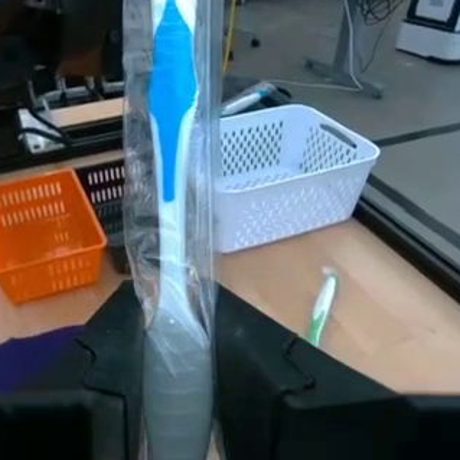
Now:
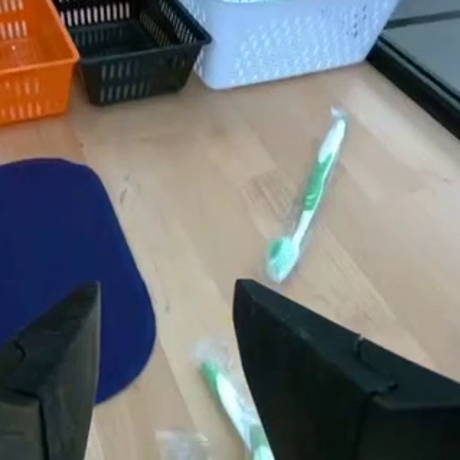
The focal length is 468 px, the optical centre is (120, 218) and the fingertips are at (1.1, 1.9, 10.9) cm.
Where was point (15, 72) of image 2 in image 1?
[56, 258]
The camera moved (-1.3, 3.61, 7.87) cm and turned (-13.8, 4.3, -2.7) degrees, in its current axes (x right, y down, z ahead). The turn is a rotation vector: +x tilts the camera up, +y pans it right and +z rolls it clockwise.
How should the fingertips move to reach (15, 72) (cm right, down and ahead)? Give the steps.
Same point in image 1: (56, 258)
Lens distortion: small
Without the rotation = (56, 258) rotated by (13.8, -4.3, 2.7) degrees = (20, 140)
Disparity in y = 140 − 72 = 68 px
Pixels from centre = 140 − 218 = -78 px
Depth = (focal length × move down − pixels from centre × move ahead) ÷ disparity = (468 × 3.61 − (-78) × 7.87) ÷ 68 = (1689.48 − (-613.86)) ÷ 68 = 2303.34 ÷ 68 = 33.9 cm
Right of the camera = (x − centre x) × depth ÷ focal length = (15 − 120) × 33.9 ÷ 468 = -7.6 cm
Down from the camera = (y − centre y) × depth ÷ focal length = (72 − 218) × 33.9 ÷ 468 = -10.6 cm
Offset = (right, down, depth) − fingertips = (-7.6, -10.6, 33.9) − (1.1, 1.9, 10.9) = (-8.7, -12.5, 23.0) cm
If I closed now, would that point be between the fingertips? no
